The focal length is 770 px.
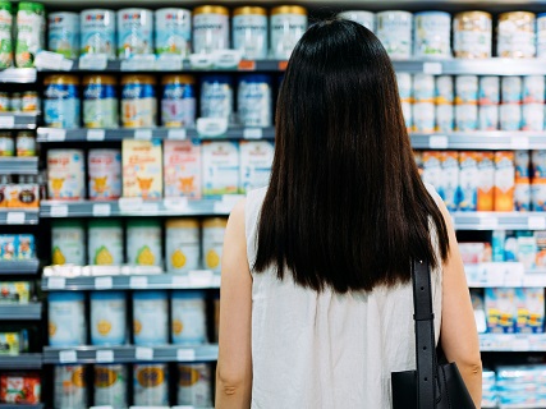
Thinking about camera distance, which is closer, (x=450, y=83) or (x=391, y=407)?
(x=391, y=407)

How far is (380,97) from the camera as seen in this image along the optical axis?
4.73ft

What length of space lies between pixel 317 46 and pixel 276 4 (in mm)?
2226

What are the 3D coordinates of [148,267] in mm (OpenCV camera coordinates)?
(-553, 284, 3543)

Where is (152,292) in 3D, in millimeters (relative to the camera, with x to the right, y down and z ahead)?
(-542, 398, 3586)

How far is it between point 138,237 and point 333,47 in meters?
2.28

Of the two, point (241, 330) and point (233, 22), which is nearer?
point (241, 330)

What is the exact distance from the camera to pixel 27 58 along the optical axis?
358 centimetres

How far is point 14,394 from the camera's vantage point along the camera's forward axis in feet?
12.0

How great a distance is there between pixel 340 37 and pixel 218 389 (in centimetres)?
78

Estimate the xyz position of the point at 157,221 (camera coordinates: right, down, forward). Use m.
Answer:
(-0.53, 0.08, 3.63)

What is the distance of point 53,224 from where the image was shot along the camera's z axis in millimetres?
3672

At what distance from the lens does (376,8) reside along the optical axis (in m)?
3.60

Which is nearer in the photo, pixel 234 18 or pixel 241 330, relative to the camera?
pixel 241 330

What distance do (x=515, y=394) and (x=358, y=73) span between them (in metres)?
2.47

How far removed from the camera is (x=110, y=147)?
4.04 metres

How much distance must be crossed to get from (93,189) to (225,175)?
61 cm

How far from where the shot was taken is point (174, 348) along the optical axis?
11.5ft

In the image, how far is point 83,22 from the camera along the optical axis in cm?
357

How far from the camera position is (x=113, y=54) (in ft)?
11.8

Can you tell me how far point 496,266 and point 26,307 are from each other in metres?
2.11
